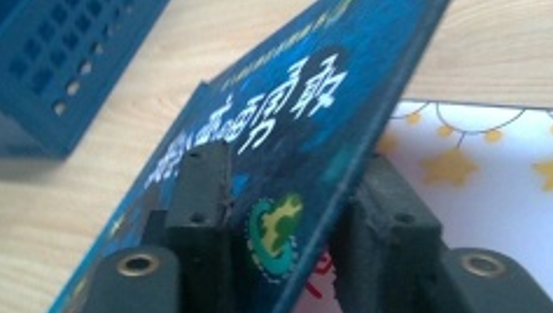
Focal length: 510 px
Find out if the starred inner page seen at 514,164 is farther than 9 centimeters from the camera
Yes.

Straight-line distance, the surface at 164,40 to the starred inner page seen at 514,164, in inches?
11.2 inches.

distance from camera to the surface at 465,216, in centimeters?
18.0 centimeters.

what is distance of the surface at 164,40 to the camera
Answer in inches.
15.4 inches.

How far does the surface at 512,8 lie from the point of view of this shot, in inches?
8.9 inches.

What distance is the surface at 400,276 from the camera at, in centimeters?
7.5 centimeters.

